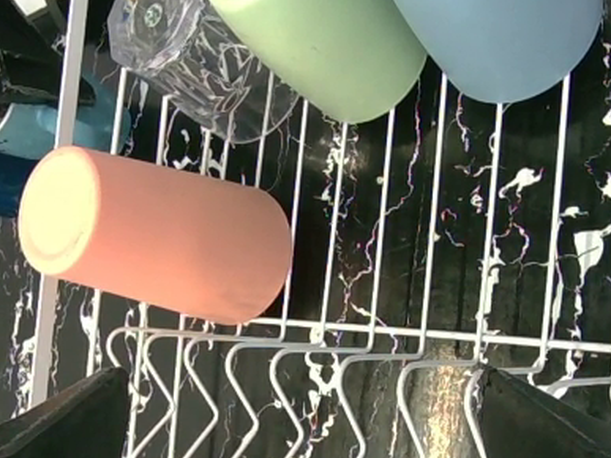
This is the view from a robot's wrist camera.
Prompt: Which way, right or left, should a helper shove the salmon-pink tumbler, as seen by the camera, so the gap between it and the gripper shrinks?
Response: right

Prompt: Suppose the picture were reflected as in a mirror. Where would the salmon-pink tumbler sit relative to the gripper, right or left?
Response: right

